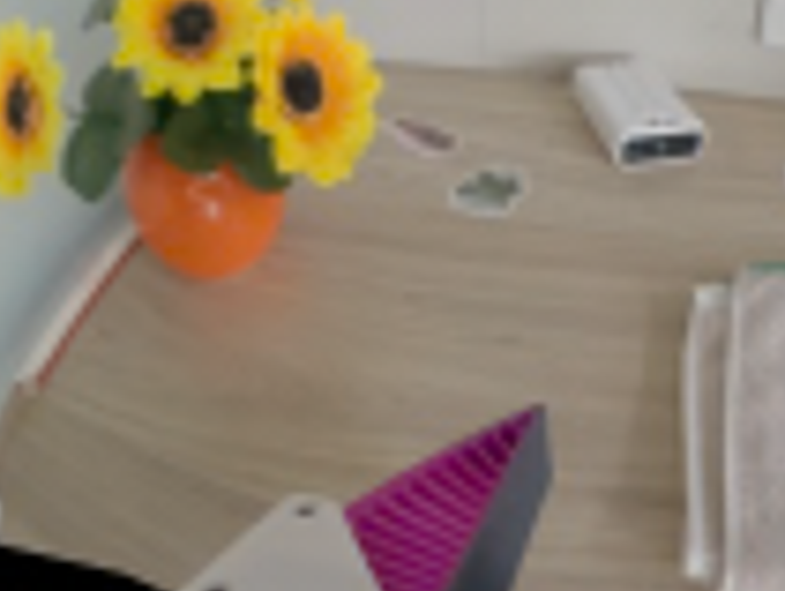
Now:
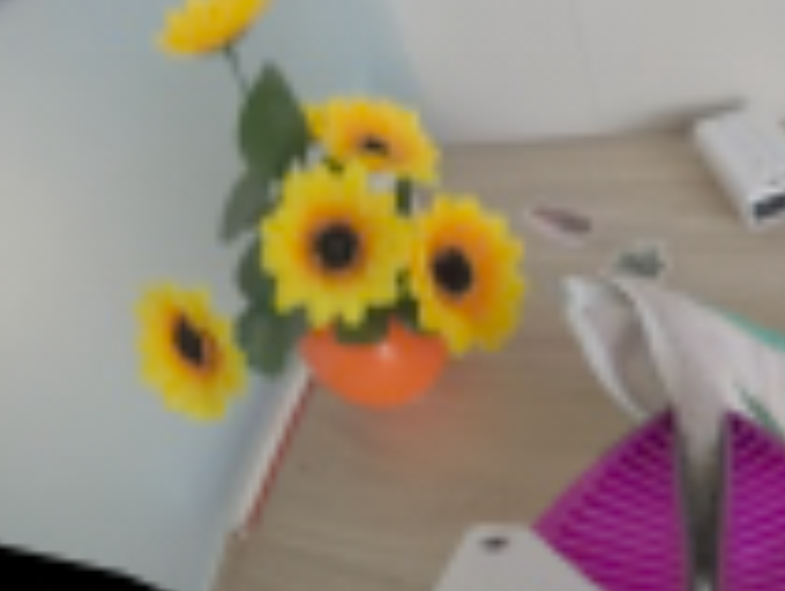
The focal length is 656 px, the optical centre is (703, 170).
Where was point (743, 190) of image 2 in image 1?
[617, 128]
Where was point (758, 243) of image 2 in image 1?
[626, 183]
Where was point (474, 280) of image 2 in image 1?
[322, 102]
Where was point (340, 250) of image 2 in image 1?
[193, 27]
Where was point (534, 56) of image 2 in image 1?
out of view
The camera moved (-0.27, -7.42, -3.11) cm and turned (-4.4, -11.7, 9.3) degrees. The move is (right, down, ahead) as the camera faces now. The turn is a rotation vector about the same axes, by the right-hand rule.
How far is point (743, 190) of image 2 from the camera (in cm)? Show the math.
Match in image 1: (617, 128)
Lens distortion: small
Corrected for the turn = (617, 128) rotated by (4.4, 11.7, -9.3) degrees = (741, 81)
Disparity in y = 81 − 190 = -109 px
Pixels from centre = 81 − 170 = -89 px
Depth = (focal length × move down − pixels from centre × move ahead) / disparity = (656 × (-7.42) − (-89) × (-3.11)) / (-109) = (-4867.52 − 276.79) / (-109) = -5144.31 / (-109) = 47.2 cm
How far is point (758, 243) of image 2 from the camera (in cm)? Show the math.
Match in image 1: (626, 183)
Lens distortion: small
Corrected for the turn = (626, 183) rotated by (4.4, 11.7, -9.3) degrees = (759, 134)
Disparity in y = 134 − 243 = -109 px
Pixels from centre = 134 − 170 = -36 px
Depth = (focal length × move down − pixels from centre × move ahead) / disparity = (656 × (-7.42) − (-36) × (-3.11)) / (-109) = (-4867.52 − 111.96) / (-109) = -4979.48 / (-109) = 45.7 cm
